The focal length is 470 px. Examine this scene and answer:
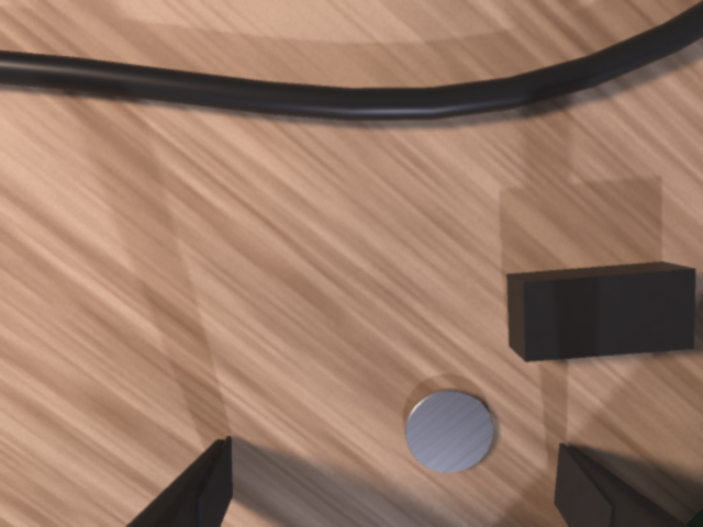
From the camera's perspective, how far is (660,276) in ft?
0.323

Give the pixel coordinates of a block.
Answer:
[601,311]

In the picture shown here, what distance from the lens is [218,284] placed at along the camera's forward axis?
4.30 inches

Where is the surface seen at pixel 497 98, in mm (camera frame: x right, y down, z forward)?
(30, -34, 97)

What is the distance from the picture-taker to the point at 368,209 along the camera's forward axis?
10.7 cm

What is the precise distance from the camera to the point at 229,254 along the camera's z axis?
10.8 centimetres

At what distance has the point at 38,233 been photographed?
10.7 cm

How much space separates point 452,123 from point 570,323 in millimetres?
51

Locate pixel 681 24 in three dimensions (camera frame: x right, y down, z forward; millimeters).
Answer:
(67, -49, 95)

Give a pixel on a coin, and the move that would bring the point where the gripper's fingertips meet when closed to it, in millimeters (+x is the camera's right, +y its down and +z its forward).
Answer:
(448, 429), offset (13, -11, -2)

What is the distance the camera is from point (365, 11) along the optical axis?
0.330 ft

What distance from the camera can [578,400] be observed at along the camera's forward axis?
0.114 m

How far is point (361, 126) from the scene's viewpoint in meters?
0.104

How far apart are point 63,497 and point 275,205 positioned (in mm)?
91
